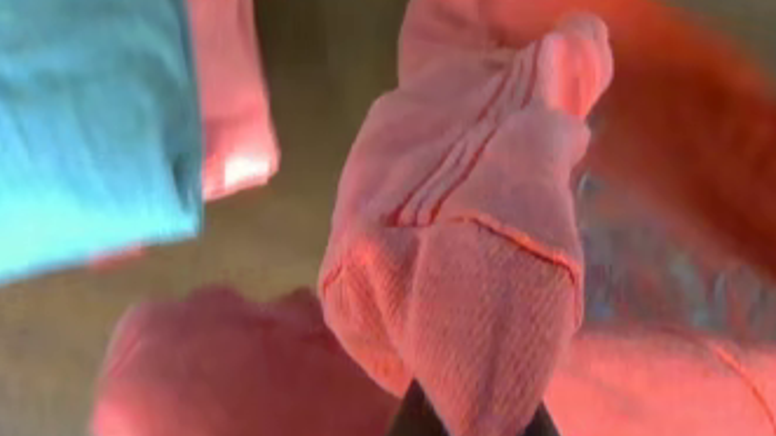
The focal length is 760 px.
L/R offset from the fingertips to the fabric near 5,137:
left: 20.4 cm
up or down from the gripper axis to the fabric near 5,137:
down
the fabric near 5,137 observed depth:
32.6 cm
